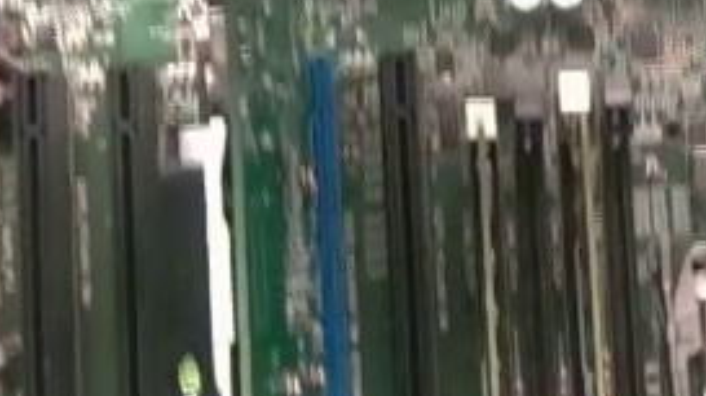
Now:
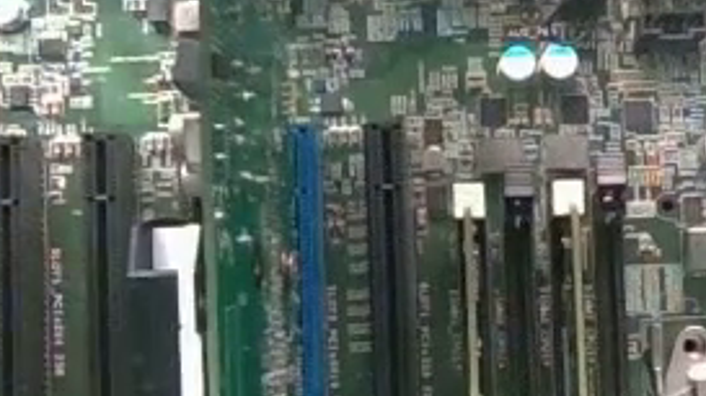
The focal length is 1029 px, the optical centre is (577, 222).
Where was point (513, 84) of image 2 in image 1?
[521, 15]
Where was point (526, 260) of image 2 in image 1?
[537, 182]
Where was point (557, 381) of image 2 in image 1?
[569, 299]
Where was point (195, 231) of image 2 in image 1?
[221, 127]
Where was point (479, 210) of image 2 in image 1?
[491, 131]
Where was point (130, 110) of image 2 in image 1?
[151, 45]
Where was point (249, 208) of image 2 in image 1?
[271, 114]
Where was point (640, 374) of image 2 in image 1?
[649, 292]
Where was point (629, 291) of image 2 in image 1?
[637, 212]
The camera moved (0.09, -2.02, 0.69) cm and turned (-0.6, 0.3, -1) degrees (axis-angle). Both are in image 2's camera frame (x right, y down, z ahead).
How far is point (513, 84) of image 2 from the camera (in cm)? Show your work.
In image 1: (521, 15)
Lens distortion: small
Corrected for the turn = (521, 15) rotated by (0.6, -0.3, 1) degrees = (519, 3)
Parallax in y = 3 - 84 = -81 px
Pixels from centre = 3 - 222 = -219 px
Depth = (focal length · move down - pixels from centre · move ahead) / parallax = (1029 · (-2.02) - (-219) · 0.69) / (-81) = (-2078.58 - (-151.11)) / (-81) = -1927.47 / (-81) = 23.8 cm
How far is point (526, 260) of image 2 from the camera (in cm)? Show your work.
In image 1: (537, 182)
Lens distortion: small
Corrected for the turn = (537, 182) rotated by (0.6, -0.3, 1) degrees = (532, 170)
Parallax in y = 170 - 260 = -90 px
Pixels from centre = 170 - 222 = -52 px
Depth = (focal length · move down - pixels from centre · move ahead) / parallax = (1029 · (-2.02) - (-52) · 0.69) / (-90) = (-2078.58 - (-35.88)) / (-90) = -2042.7 / (-90) = 22.7 cm
